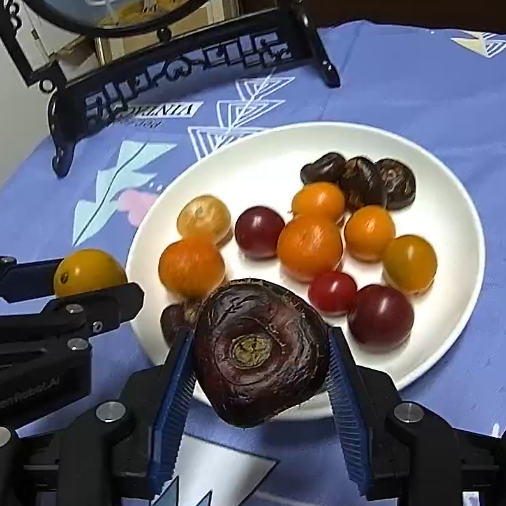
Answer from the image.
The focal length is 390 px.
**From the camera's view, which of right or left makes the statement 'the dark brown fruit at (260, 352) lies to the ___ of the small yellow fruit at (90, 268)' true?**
Right

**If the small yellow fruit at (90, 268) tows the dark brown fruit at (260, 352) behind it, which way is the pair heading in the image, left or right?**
Left

